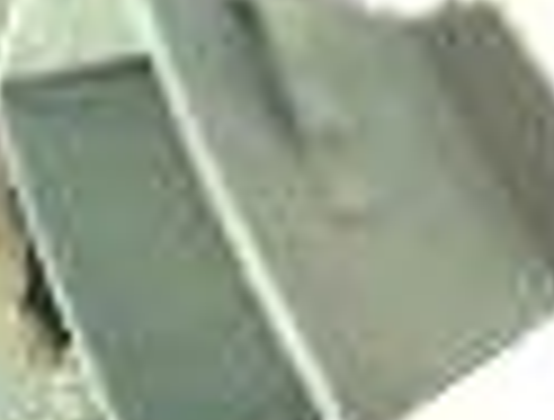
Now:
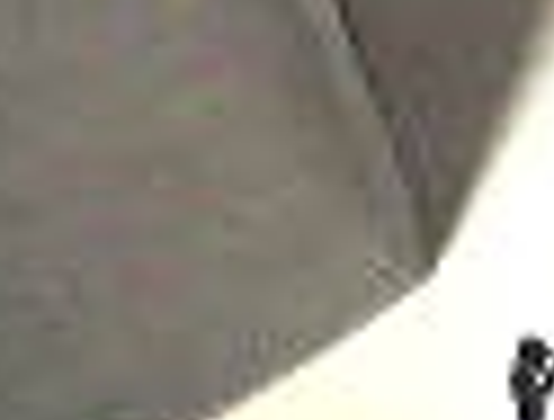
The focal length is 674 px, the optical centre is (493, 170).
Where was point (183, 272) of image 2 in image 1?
[481, 299]
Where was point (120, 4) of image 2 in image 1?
[439, 208]
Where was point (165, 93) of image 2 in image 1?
[461, 238]
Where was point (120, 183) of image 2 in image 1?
[456, 269]
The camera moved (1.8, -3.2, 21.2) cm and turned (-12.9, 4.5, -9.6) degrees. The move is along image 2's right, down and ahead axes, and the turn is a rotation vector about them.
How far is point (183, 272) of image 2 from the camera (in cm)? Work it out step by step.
Same point in image 1: (481, 299)
Lens distortion: too large to triangulate
Depth ≈ 10.8 cm
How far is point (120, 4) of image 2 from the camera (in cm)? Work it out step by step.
Same point in image 1: (439, 208)
Lens distortion: too large to triangulate
Depth ≈ 10.9 cm
